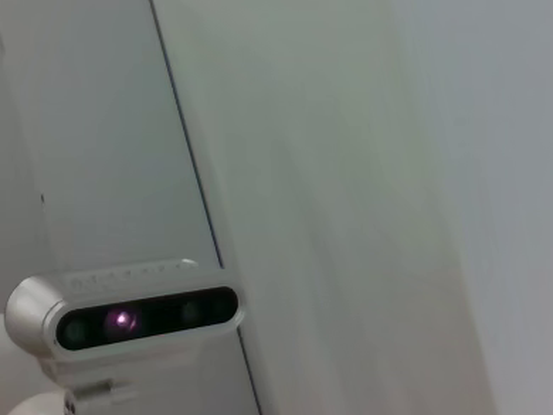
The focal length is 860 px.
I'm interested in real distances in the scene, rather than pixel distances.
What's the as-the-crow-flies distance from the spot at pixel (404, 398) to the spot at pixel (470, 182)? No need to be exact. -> 0.6m
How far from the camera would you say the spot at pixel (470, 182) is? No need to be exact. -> 0.8m
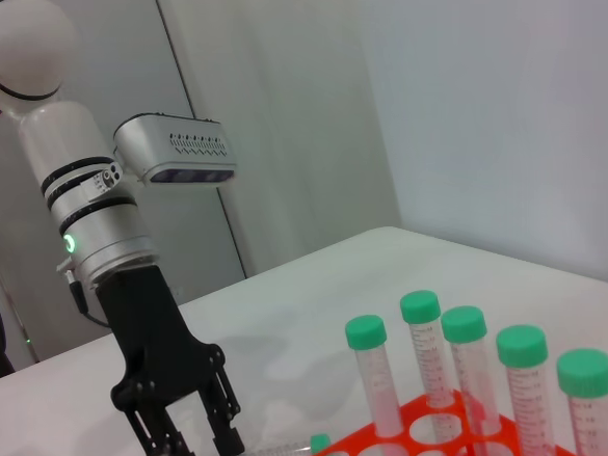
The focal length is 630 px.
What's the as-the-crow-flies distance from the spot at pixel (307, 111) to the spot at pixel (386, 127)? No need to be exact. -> 0.5m
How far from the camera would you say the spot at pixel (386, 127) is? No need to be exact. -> 0.8m
